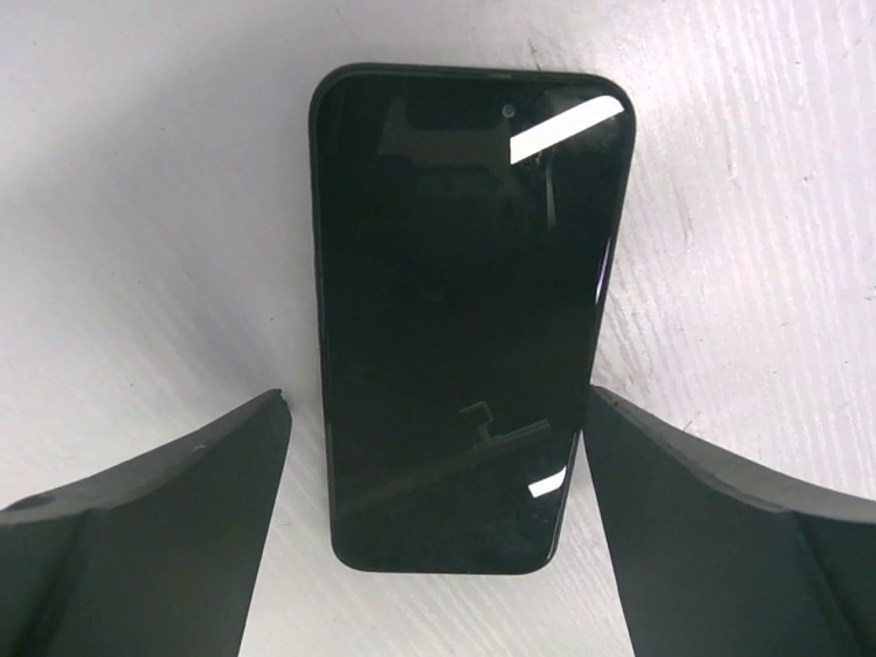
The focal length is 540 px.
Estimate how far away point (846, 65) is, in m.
0.12
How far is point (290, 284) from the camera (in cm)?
13.7
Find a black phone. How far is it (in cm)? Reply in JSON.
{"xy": [470, 185], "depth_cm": 12.3}
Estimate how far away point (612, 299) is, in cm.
14.1
